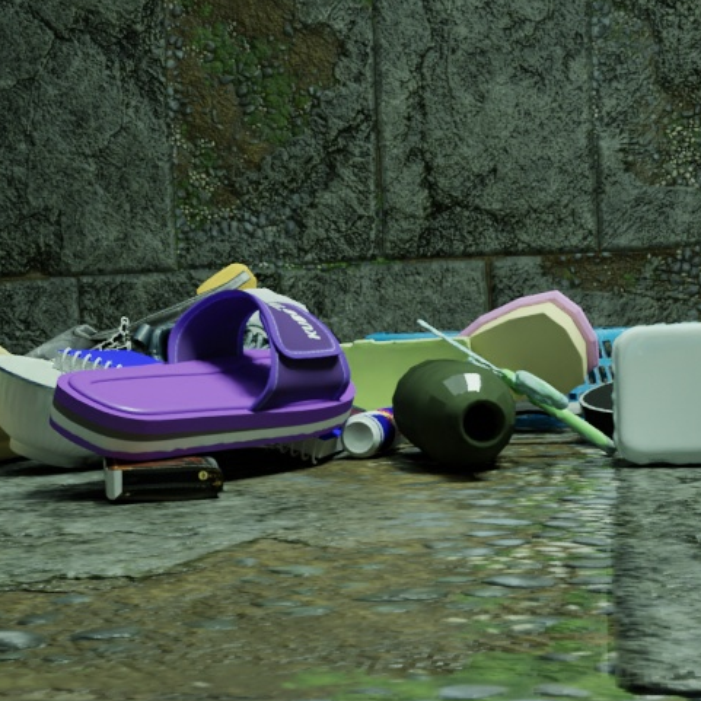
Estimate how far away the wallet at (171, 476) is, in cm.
84.1
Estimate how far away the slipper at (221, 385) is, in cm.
90.4
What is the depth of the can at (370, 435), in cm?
102.5
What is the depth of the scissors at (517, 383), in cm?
94.6
